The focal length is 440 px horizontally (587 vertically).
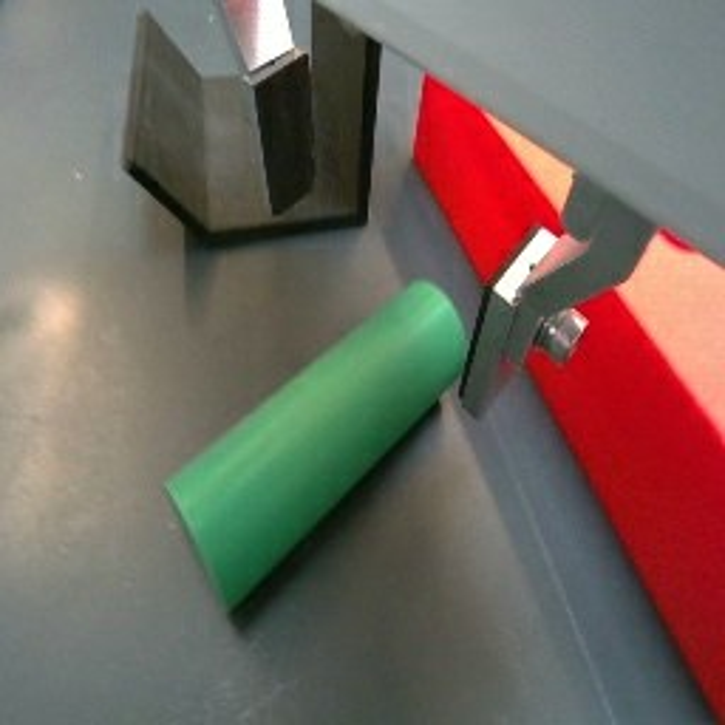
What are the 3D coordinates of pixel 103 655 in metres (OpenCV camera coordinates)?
(-0.070, 0.061, 0.122)

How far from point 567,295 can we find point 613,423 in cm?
7.4

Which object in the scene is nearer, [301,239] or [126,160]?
[126,160]

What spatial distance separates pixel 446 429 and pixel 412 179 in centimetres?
12.5

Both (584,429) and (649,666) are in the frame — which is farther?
(584,429)

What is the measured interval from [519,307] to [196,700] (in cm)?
11.3

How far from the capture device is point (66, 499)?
14.3 centimetres

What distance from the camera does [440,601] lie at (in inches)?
5.32

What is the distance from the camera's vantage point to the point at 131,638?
0.407ft

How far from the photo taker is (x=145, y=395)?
16.5cm

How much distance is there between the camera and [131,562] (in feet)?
0.442

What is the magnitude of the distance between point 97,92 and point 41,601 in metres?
0.239

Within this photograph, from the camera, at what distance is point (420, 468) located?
0.517 feet

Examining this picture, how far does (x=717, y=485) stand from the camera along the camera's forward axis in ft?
0.374

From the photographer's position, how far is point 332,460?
0.127m

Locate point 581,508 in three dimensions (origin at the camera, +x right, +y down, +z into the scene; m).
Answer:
(0.080, 0.038, 0.154)

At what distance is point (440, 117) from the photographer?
0.729ft

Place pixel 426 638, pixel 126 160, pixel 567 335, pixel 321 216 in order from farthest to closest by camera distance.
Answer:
pixel 321 216 → pixel 126 160 → pixel 426 638 → pixel 567 335

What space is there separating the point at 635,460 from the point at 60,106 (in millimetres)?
322

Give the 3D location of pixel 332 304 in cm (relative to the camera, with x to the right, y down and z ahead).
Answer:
(-0.9, -1.9, 19.5)

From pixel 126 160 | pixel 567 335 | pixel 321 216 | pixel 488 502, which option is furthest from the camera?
pixel 321 216

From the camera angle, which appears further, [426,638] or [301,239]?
[301,239]

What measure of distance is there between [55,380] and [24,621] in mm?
67
